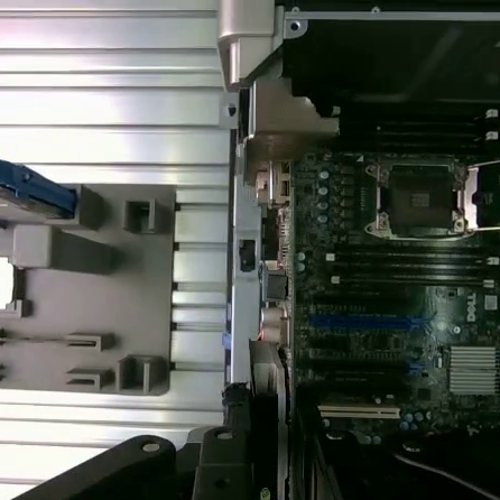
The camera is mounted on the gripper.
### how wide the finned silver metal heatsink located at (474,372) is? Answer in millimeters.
46 mm

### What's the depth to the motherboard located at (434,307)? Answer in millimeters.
412 mm

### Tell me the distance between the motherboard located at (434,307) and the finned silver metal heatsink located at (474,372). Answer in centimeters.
6.9 cm

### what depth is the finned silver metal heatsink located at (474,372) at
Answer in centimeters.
40.5 cm

